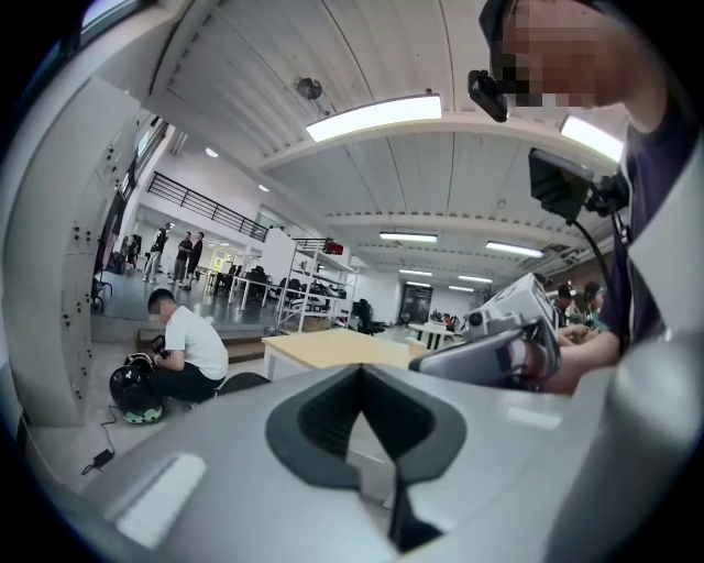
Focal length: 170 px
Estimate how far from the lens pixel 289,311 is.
Looks like 2.93 m.
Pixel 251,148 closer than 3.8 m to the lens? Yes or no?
Yes.
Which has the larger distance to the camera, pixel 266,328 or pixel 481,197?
That would be pixel 266,328.
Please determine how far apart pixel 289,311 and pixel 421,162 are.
Estimated: 3.13 m.
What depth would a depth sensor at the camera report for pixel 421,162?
About 1.72 m.
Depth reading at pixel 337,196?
It's 2.87 m away.
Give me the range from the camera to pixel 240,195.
Roughly 5.99 m.
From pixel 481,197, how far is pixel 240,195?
Straight line: 8.42 m.
